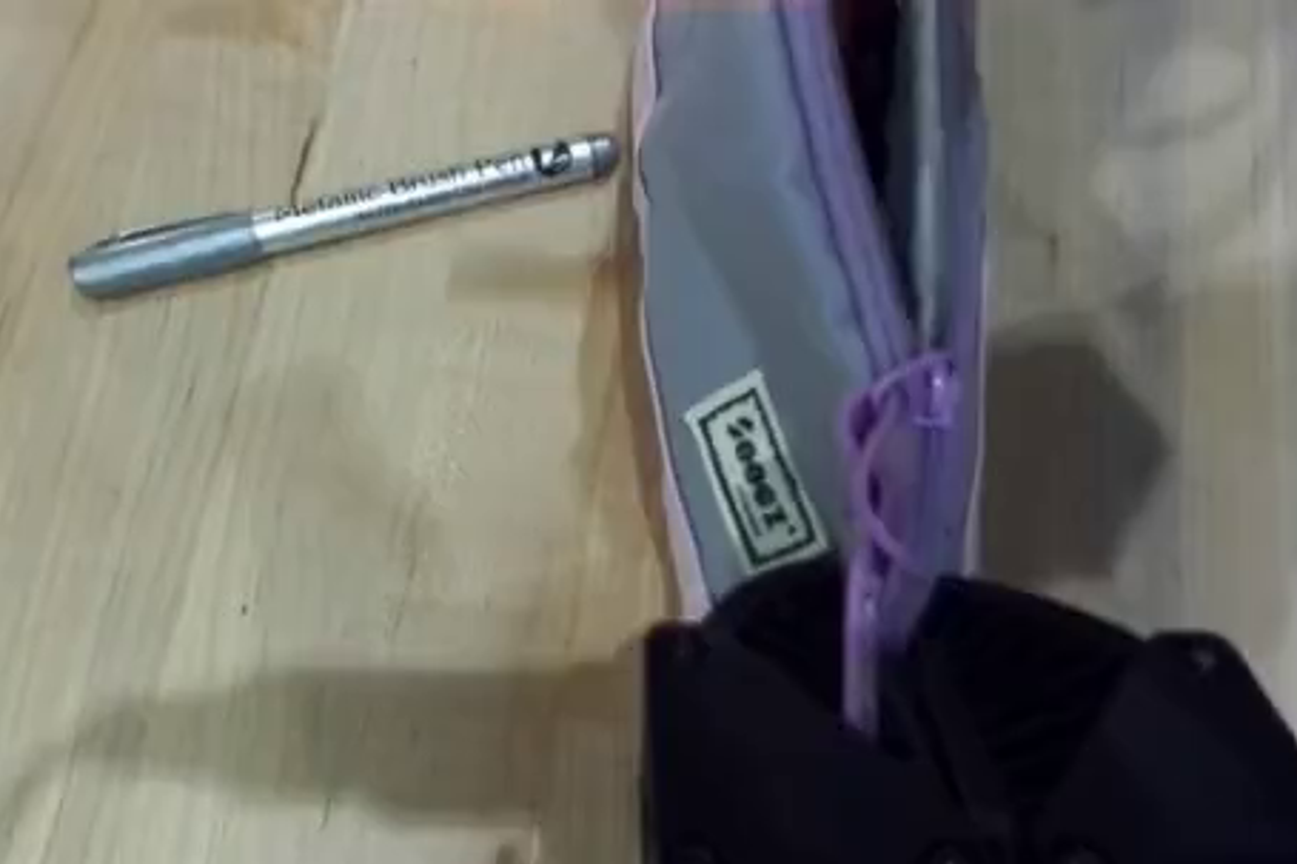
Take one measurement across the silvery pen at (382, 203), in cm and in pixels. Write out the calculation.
Actual size ≈ 14.4 cm
Edge pixels: (71, 278), (620, 147)
Apparent size = sqrt((620 - 71)^2 + (278 - 147)^2) = 564 px
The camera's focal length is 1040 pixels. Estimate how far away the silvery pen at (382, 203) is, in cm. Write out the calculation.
Depth = focal length * actual size / apparent size = 1040 * 14.4 / 564 = 26.6 cm
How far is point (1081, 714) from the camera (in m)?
0.153
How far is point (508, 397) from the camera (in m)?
0.269
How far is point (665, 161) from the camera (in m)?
0.208
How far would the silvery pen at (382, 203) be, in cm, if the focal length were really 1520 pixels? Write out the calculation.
Depth = focal length * actual size / apparent size = 1520 * 14.4 / 564 = 38.8 cm
